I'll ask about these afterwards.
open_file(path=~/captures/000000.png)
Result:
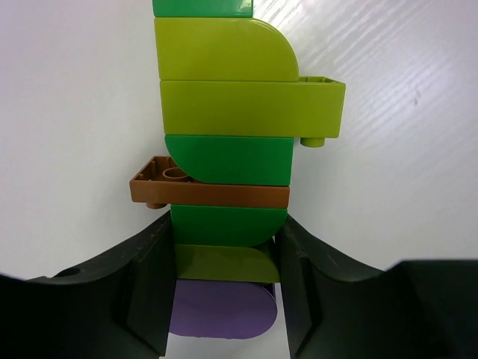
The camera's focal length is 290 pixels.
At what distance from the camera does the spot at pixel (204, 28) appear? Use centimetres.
9.0 cm
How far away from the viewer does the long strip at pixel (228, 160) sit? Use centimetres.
11.0 cm
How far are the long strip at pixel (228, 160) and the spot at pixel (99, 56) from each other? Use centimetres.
8.2 cm
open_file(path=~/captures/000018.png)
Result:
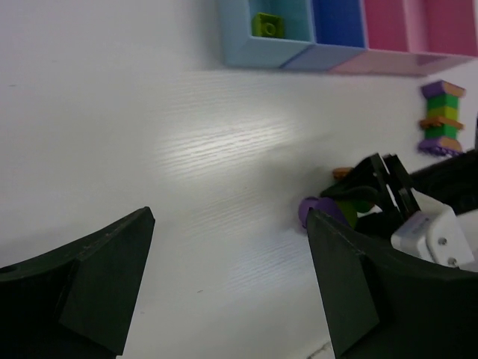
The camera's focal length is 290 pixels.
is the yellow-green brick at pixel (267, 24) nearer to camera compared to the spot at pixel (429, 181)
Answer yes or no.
no
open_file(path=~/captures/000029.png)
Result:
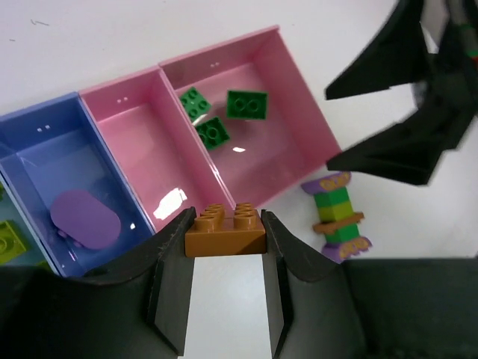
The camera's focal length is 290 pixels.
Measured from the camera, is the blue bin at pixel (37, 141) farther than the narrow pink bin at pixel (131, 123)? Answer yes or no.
no
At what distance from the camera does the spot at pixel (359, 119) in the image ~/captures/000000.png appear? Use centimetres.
13.9 cm
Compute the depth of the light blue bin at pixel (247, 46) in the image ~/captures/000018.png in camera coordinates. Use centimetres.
28.8 cm
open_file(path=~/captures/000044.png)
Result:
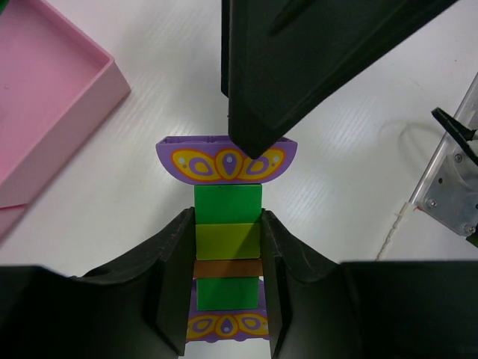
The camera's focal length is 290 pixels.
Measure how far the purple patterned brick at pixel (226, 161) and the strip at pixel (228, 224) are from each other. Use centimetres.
3.1 cm
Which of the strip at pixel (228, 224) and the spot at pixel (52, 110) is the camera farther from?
the spot at pixel (52, 110)
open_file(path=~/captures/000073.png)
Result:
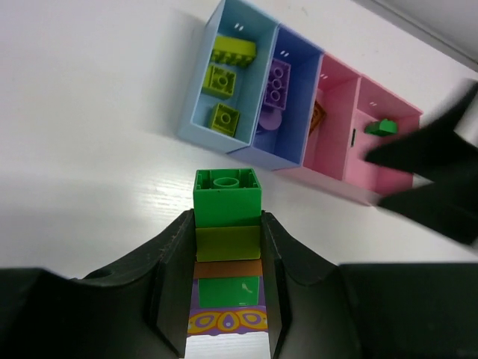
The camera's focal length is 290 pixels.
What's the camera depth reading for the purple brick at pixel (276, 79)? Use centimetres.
38.5 cm
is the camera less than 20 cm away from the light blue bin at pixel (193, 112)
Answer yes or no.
no
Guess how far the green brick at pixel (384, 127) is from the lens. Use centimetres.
50.6 cm
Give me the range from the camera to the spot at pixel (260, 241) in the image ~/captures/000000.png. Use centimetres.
12.7 cm
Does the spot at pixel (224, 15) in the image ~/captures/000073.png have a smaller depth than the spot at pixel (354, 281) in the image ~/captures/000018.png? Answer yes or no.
no
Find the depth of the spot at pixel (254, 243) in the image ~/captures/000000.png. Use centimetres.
12.7 cm
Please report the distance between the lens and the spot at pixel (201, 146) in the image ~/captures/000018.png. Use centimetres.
32.3 cm
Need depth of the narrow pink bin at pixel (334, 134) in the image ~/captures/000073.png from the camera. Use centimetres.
43.4 cm
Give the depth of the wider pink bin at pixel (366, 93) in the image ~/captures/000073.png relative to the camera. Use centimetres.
46.5 cm
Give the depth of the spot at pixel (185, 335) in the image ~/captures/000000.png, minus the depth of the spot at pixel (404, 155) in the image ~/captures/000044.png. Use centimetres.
-19.4 cm
